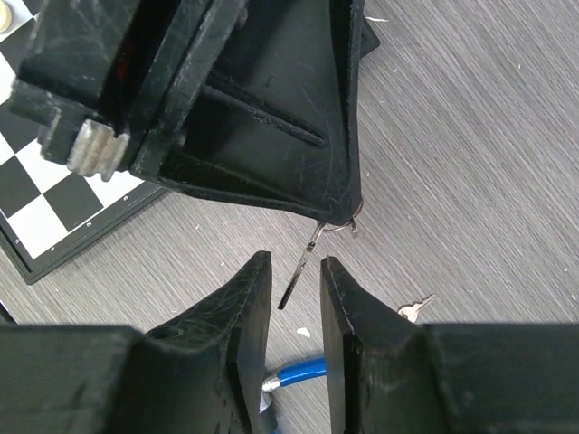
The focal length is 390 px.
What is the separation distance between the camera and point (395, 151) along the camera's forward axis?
0.948 ft

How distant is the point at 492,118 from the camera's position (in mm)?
280

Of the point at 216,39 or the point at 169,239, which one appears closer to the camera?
the point at 216,39

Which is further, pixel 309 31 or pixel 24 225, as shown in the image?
pixel 24 225

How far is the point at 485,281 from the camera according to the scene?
11.39 inches

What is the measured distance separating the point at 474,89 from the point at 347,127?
0.696ft

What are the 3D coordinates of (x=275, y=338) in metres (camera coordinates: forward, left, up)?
(0.309, 0.011, -0.096)

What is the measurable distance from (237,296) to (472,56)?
0.880 ft

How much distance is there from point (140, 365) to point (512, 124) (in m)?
0.310

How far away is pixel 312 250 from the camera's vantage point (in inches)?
11.77

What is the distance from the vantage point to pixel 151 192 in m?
0.288

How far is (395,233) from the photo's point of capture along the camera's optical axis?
29.4 cm

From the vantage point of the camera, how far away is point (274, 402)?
313mm

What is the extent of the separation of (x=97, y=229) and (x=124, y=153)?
0.245 meters

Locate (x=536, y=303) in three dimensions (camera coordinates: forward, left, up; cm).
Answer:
(28.7, -18.6, -6.5)

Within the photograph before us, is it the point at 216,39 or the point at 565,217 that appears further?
the point at 565,217

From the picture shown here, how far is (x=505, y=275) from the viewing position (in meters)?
0.288
